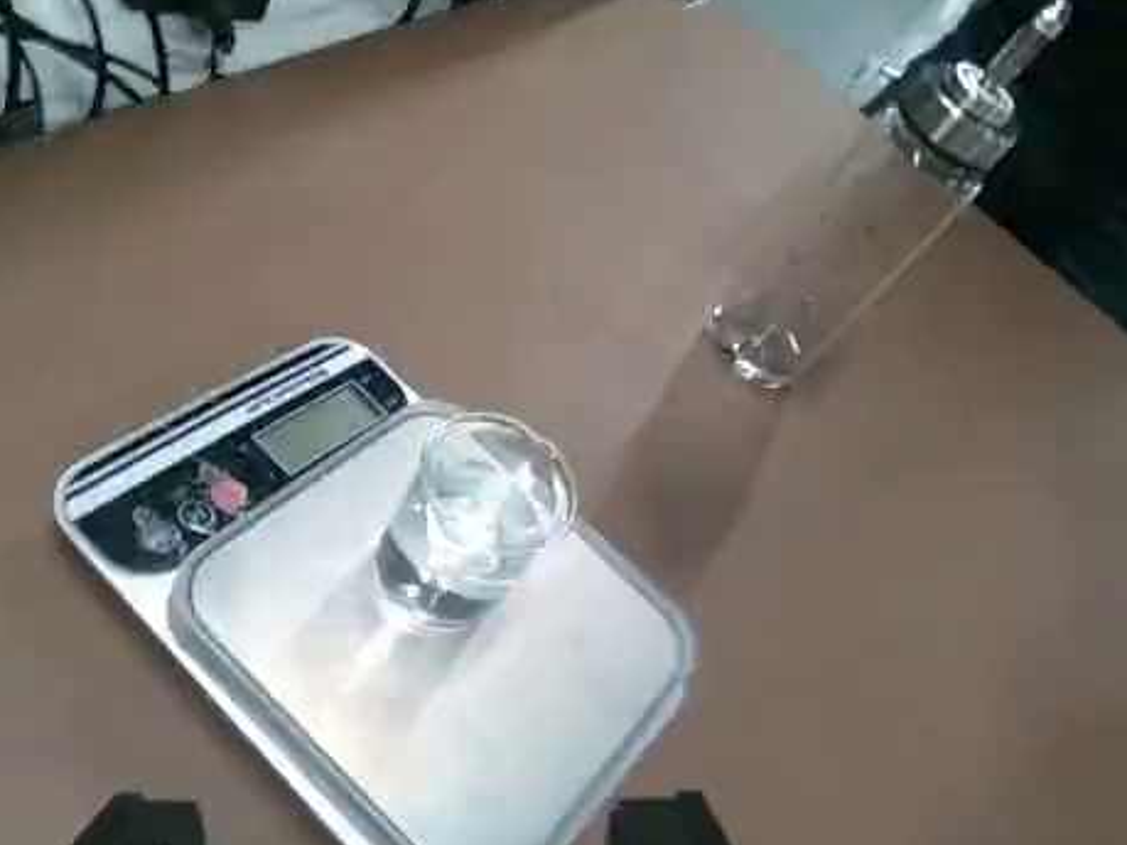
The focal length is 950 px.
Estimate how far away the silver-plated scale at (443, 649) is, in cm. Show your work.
Physical size ≈ 20.5 cm
Opposite edges: (184, 405), (594, 815)
Apparent size = √((594 - 184)² + (815 - 405)²) = 580 px
Distance from the camera = focal length × physical size / apparent size = 950 × 20.5 / 580 = 33.6 cm
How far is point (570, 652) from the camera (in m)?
0.337
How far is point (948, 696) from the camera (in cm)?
44.5
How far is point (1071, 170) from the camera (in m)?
0.793
